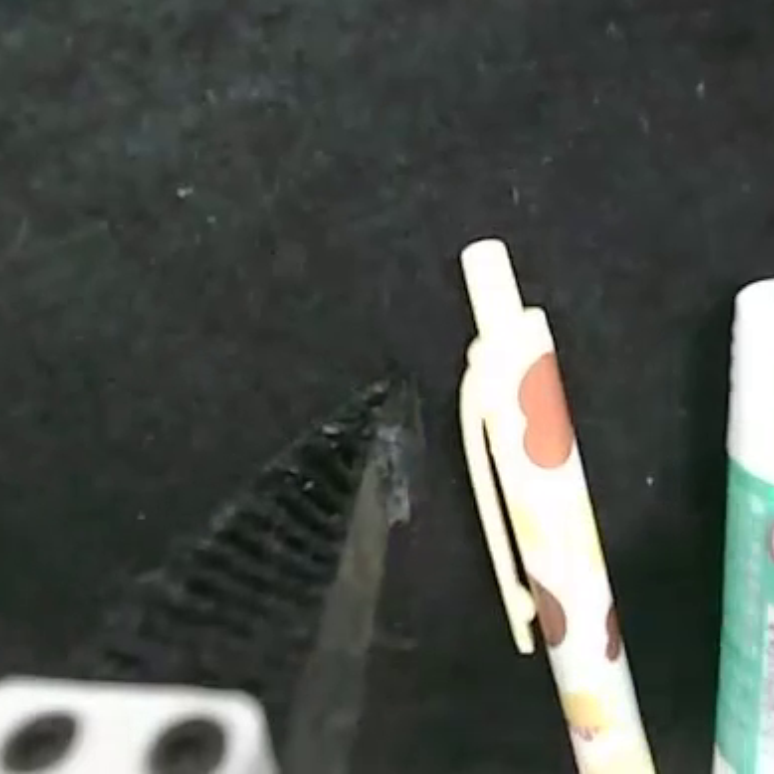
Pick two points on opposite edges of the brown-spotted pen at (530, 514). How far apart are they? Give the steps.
Real size ≈ 1.6 cm
Opposite edges: (483, 526), (589, 501)
Apparent size = sqrt((589 - 483)^2 + (526 - 501)^2) = 109 px
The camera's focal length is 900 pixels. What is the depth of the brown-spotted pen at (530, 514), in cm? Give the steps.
Distance = focal length * real size / apparent size = 900 * 1.6 / 109 = 13.2 cm
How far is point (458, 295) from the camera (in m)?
0.118
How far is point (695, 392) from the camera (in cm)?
12.4
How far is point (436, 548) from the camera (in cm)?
13.0
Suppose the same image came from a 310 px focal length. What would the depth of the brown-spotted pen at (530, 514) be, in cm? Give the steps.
Distance = focal length * real size / apparent size = 310 * 1.6 / 109 = 4.6 cm
